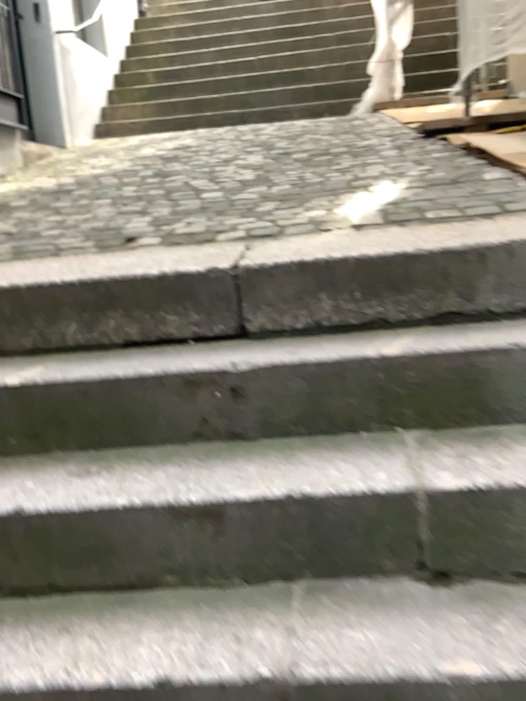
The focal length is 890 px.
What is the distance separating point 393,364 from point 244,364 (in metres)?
0.29

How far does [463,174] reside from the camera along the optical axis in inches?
127

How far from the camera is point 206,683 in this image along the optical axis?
48.5 inches

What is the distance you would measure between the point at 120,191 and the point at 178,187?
0.79 ft

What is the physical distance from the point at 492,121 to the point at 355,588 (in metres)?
2.87

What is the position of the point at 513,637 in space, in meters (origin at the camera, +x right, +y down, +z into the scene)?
(0.37, 0.43, 1.31)

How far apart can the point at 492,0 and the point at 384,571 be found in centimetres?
305

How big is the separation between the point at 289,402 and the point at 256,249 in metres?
0.63

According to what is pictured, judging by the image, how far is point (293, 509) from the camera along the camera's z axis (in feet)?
4.93

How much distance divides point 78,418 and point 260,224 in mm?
1053

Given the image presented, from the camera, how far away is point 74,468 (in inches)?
70.0

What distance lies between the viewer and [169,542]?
1526mm

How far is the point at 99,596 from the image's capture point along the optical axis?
1.57m

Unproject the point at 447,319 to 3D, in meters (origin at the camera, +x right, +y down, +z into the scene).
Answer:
(0.40, -0.07, 1.95)

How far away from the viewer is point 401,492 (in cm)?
151

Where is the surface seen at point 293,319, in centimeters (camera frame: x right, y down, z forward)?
(7, -7, 198)

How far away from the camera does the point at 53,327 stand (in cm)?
205

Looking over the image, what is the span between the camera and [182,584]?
156cm
